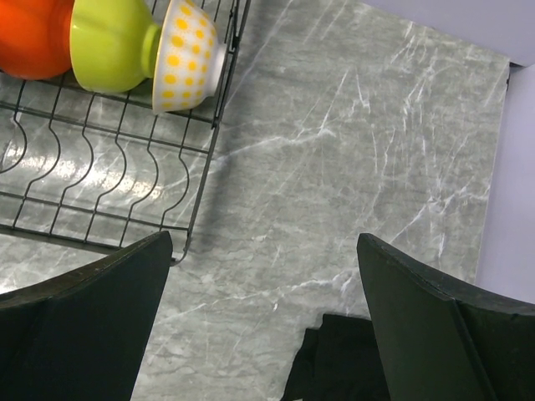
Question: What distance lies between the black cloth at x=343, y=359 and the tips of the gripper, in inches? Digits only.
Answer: 11.6

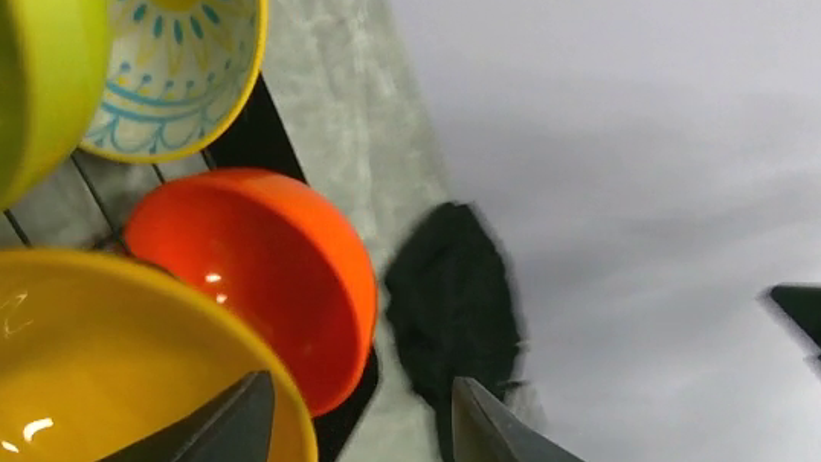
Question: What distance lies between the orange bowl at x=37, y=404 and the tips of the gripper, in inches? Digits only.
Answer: 4.6

